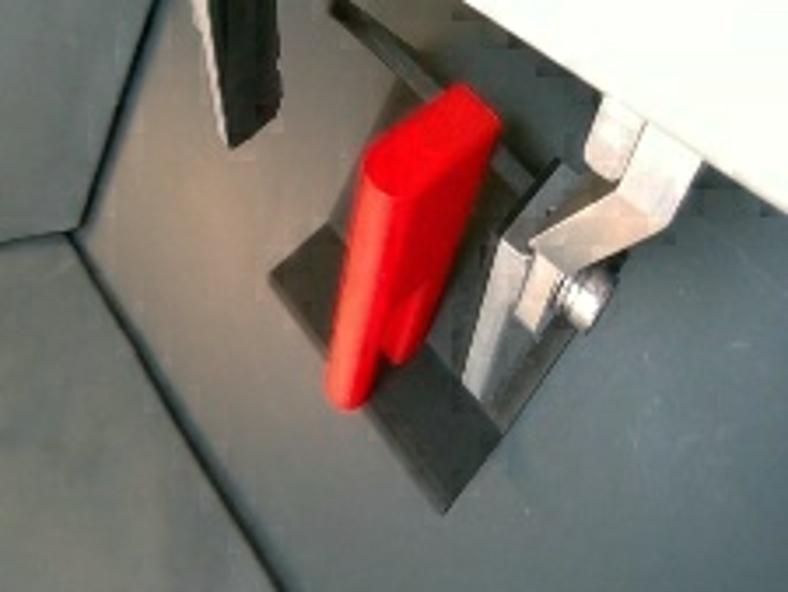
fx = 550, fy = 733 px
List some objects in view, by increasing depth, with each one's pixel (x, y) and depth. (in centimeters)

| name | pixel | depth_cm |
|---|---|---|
| red plastic block | [422, 176] | 16.5 |
| black flat plate | [425, 415] | 24.8 |

